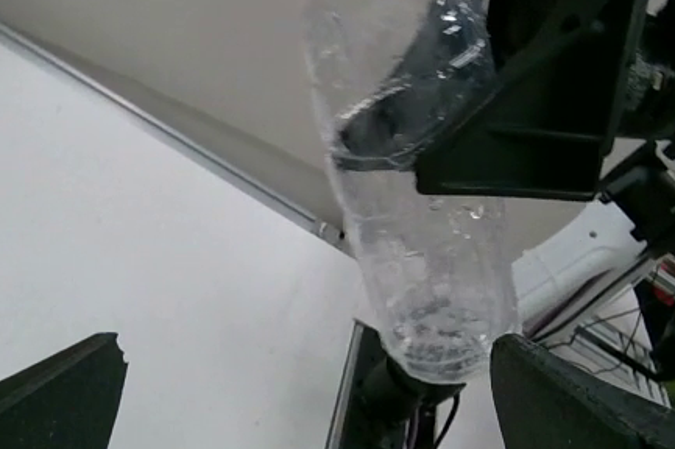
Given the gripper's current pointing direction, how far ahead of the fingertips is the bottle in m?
roughly 0.110 meters
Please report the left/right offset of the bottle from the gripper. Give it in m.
right by 0.028 meters
